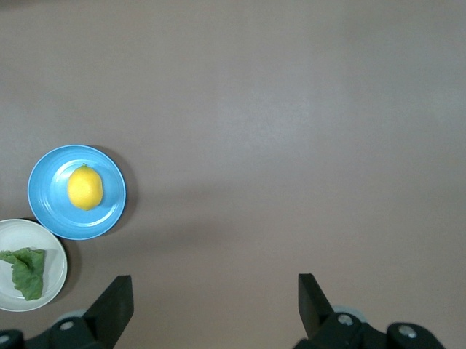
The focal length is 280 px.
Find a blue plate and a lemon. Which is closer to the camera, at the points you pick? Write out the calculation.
Blue plate: at (67, 221), depth ≈ 59.2 cm
Lemon: at (84, 182), depth ≈ 53.9 cm
Comparison: 53.9 < 59.2
Answer: lemon
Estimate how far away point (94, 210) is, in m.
0.59
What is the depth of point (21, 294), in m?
0.60
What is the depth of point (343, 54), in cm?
59.6
